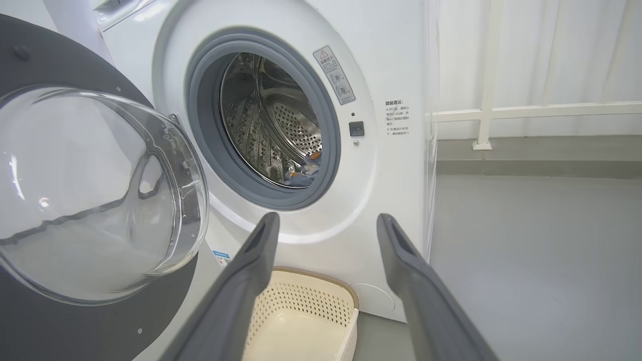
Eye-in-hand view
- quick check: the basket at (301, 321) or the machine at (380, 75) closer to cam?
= machine
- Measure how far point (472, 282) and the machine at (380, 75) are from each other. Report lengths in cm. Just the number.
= 59.3
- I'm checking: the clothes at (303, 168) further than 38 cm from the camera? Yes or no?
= yes
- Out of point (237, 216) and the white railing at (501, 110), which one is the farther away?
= white railing at (501, 110)
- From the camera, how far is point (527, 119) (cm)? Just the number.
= 109.8
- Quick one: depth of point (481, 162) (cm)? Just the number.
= 104.8
